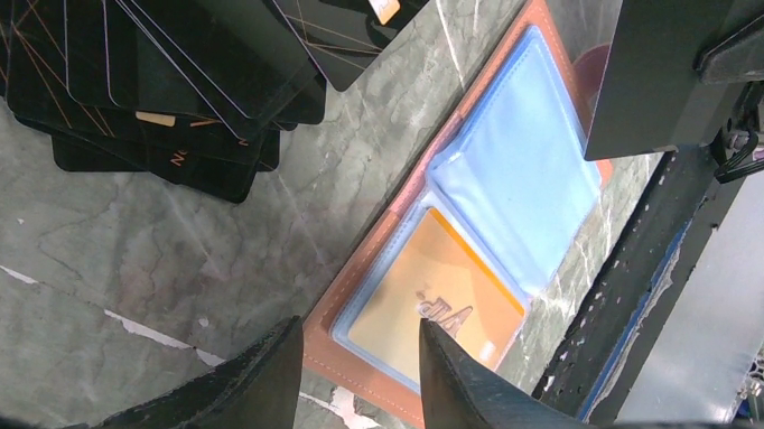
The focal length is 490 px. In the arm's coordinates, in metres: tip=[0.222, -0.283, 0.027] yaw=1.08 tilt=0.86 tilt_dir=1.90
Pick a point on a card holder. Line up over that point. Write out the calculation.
Card holder: pixel (514, 179)
Spot straight below the gripper: (339, 316)
Offset right in the image ≈ 0.080 m
Offset up in the image ≈ 0.039 m
Image right, in the arm's axes = (cos(yaw), sin(yaw)) = (cos(1.08), sin(1.08)) = (0.471, 0.882)
Image up, in the arm's axes = (-sin(yaw), cos(yaw)) = (-0.882, 0.471)
Move = offset right × image right + offset up × image up = 0.080 × (0.471, 0.882) + 0.039 × (-0.882, 0.471) = (0.003, 0.089) m
New position = tip + move = (0.222, -0.283) + (0.003, 0.089) = (0.225, -0.194) m
Length of the move = √(0.003² + 0.089²) = 0.089 m
Lined up already (within 0.02 m)? 0.089 ≥ 0.02, so no
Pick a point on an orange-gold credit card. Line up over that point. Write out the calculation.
Orange-gold credit card: pixel (438, 286)
Spot straight below the gripper: (339, 316)
Offset right in the image ≈ 0.043 m
Offset up in the image ≈ 0.003 m
Image right, in the arm's axes = (cos(yaw), sin(yaw)) = (cos(1.08), sin(1.08)) = (0.471, 0.882)
Image up, in the arm's axes = (-sin(yaw), cos(yaw)) = (-0.882, 0.471)
Move = offset right × image right + offset up × image up = 0.043 × (0.471, 0.882) + 0.003 × (-0.882, 0.471) = (0.018, 0.039) m
New position = tip + move = (0.222, -0.283) + (0.018, 0.039) = (0.240, -0.244) m
Length of the move = √(0.018² + 0.039²) = 0.043 m
Lined up already (within 0.02 m)? 0.043 ≥ 0.02, so no
